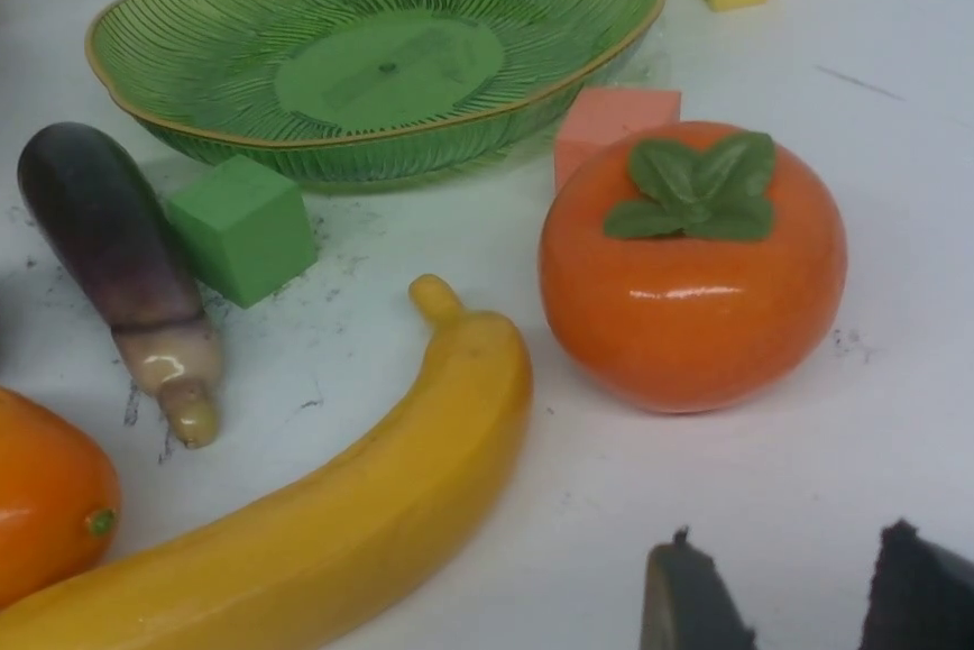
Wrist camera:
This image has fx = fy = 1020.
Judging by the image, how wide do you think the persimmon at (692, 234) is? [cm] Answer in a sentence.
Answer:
The breadth of the persimmon at (692, 234) is about 8.1 centimeters.
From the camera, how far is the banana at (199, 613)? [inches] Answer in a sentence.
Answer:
Looking through the camera, the banana at (199, 613) is about 8.8 inches away.
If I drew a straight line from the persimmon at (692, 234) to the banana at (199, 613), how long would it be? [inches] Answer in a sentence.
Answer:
Measured point to point, the persimmon at (692, 234) and the banana at (199, 613) are 6.0 inches apart.
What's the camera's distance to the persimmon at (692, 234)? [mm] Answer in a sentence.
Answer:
In this image, the depth of the persimmon at (692, 234) is roughly 262 millimeters.
